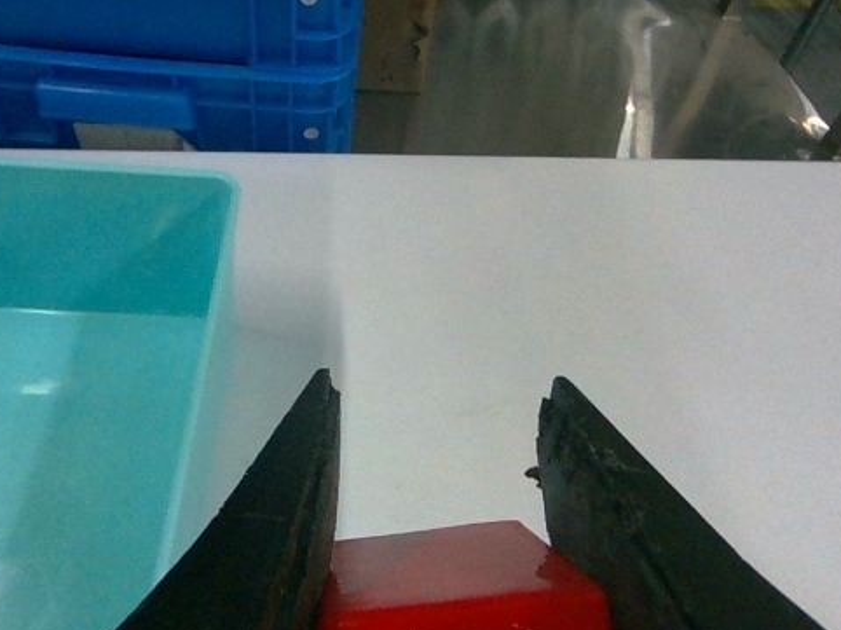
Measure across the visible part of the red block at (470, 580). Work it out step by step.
Real span: about 3.1 cm
Edges: (328, 580), (590, 580)
Apparent span = 590 - 328 = 262 px
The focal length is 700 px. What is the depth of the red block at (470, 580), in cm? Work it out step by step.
Depth = focal length * real span / apparent span = 700 * 3.1 / 262 = 8.3 cm
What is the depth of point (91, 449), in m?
0.322
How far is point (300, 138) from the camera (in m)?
0.521
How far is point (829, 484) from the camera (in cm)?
35.2
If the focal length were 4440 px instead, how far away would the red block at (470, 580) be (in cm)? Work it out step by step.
Depth = focal length * real span / apparent span = 4440 * 3.1 / 262 = 52.5 cm
